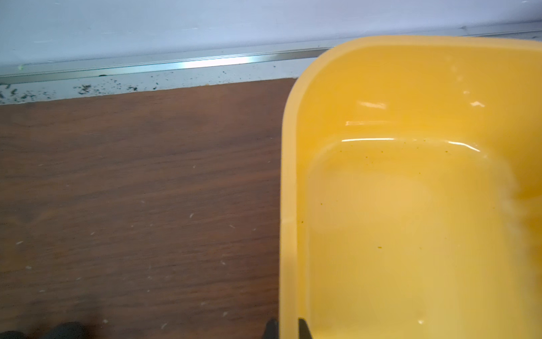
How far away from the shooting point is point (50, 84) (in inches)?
7.78

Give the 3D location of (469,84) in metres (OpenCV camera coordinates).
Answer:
(0.108, -0.043, 0.121)

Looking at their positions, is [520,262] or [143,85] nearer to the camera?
[520,262]

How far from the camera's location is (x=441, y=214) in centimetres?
13.0

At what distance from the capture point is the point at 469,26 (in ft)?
0.67

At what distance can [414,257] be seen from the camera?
0.404 ft

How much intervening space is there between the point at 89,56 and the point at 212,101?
11.7cm

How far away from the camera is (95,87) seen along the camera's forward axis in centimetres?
19.4

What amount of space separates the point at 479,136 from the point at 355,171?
82mm

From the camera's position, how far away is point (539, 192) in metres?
0.12

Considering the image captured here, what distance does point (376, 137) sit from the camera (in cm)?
14.7

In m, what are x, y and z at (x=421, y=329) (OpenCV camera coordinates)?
(0.082, 0.081, 0.111)

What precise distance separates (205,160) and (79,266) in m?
0.10

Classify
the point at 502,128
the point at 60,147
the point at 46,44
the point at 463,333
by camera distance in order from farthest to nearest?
the point at 46,44 → the point at 60,147 → the point at 502,128 → the point at 463,333

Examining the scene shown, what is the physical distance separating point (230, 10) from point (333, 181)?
0.14 m

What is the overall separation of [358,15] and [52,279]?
276 millimetres

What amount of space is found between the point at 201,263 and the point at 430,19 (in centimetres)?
25.8

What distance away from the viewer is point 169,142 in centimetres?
16.9

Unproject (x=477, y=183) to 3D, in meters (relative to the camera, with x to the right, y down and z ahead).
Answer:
(0.131, 0.009, 0.136)

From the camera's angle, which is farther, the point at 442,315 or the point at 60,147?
the point at 60,147

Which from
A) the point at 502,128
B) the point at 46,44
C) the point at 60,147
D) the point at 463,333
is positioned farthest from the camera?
the point at 46,44

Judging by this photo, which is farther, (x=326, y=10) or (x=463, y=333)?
(x=326, y=10)

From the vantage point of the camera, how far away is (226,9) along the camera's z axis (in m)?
0.18
